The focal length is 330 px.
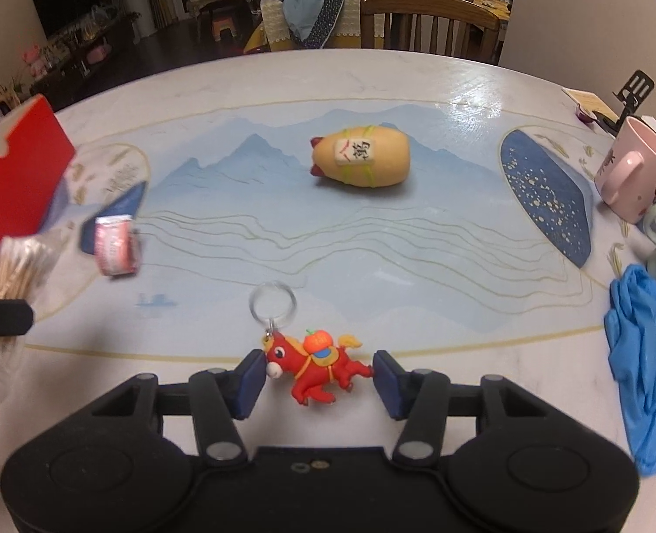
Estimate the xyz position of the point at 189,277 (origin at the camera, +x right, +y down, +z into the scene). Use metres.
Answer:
(-0.100, 0.007, 0.220)

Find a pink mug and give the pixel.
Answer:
[634, 180]

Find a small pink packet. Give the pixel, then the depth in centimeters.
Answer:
(114, 243), 20.8 centimeters

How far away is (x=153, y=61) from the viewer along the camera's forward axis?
2381mm

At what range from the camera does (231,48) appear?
2295 mm

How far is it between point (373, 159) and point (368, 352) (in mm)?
131

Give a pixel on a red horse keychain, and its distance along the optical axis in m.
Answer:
(314, 363), 0.141 m

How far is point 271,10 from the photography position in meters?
1.30

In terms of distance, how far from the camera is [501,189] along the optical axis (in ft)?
0.86

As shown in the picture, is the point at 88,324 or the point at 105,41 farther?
the point at 105,41

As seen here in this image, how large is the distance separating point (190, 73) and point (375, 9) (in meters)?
0.62

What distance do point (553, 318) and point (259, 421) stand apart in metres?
0.21

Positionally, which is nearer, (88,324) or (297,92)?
(88,324)

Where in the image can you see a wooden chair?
[432,5]

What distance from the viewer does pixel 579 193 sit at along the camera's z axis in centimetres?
26.5

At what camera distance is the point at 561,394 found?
16.5cm

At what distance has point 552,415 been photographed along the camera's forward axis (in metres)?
0.06

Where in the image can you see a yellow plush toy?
(363, 157)

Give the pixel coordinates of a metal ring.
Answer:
(274, 302)

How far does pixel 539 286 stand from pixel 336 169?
0.581ft

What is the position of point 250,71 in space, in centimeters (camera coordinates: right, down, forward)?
(-11.0, -28.4, 40.2)

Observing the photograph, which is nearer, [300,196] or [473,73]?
[300,196]

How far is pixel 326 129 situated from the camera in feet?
1.01
